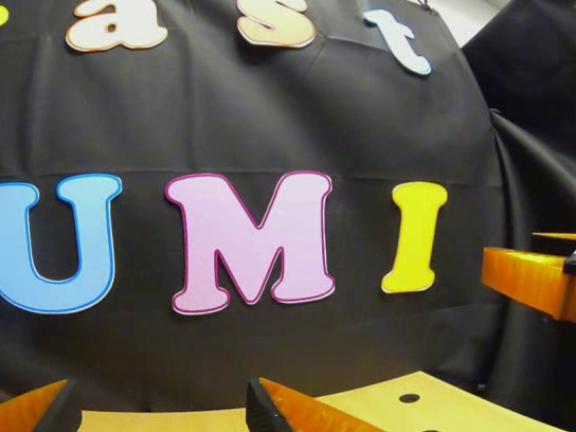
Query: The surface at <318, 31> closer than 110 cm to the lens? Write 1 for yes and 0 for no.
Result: 1
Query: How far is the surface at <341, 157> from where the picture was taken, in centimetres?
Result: 78.1 cm
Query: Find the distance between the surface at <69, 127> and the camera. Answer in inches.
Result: 22.8 in
